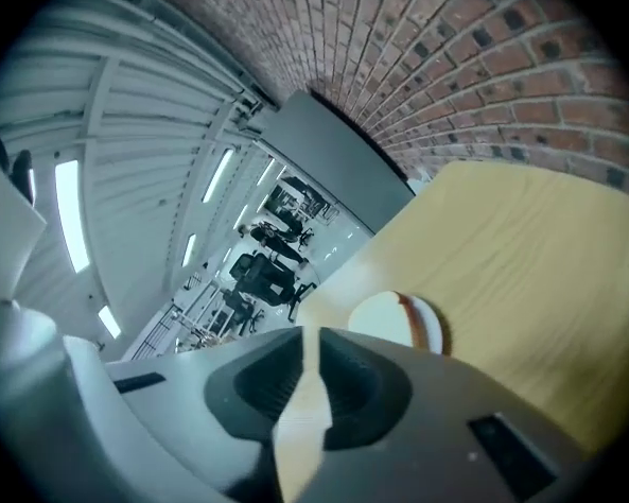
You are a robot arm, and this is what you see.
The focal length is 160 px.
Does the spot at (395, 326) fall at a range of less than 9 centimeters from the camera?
no
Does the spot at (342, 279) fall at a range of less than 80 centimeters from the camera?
yes
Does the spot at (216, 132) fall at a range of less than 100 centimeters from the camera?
no
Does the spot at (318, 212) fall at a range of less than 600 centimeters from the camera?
yes
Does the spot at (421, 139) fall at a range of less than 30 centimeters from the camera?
no
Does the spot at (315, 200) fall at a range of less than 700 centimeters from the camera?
yes
